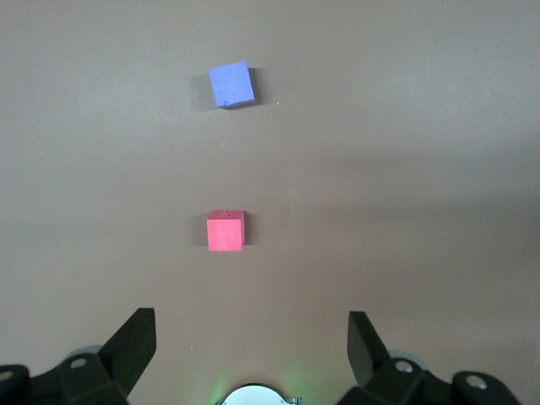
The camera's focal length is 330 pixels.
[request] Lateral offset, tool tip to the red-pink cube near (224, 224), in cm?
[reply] Roughly 7.5 centimetres to the left for the red-pink cube near (224, 224).
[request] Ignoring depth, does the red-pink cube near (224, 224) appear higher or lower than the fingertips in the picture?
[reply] In the picture, the red-pink cube near (224, 224) appears higher than the fingertips.
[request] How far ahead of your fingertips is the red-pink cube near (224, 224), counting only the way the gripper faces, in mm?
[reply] Still 410 millimetres.
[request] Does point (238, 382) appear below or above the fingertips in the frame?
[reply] Point (238, 382) appears below the fingertips in the frame.
